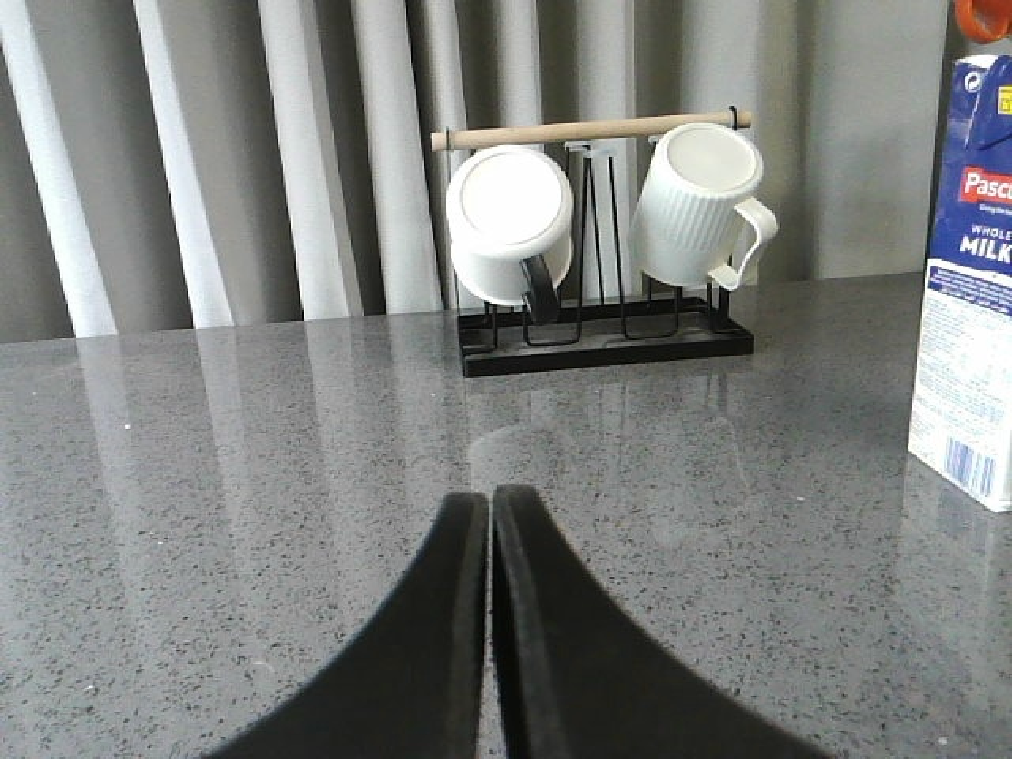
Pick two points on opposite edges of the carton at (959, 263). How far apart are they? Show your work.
True size ~ 20.2 cm
Edges: (959, 60), (959, 486)
Apparent size = 486 - 60 = 426 px
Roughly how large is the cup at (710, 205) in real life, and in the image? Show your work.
True size ~ 11.4 cm
Edges: (685, 284), (734, 132)
Apparent size = sqrt((734 - 685)**2 + (284 - 132)**2) = 160 px
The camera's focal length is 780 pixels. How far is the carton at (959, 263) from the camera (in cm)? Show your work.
Depth = focal length * true size / apparent size = 780 * 20.2 / 426 = 37.0 cm
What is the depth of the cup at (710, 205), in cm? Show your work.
Depth = focal length * true size / apparent size = 780 * 11.4 / 160 = 55.6 cm
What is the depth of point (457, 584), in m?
0.086
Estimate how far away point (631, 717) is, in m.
0.061
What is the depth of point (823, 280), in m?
0.792
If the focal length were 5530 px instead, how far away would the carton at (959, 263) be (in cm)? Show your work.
Depth = focal length * true size / apparent size = 5530 * 20.2 / 426 = 262.2 cm
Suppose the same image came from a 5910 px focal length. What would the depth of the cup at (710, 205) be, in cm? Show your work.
Depth = focal length * true size / apparent size = 5910 * 11.4 / 160 = 421.1 cm
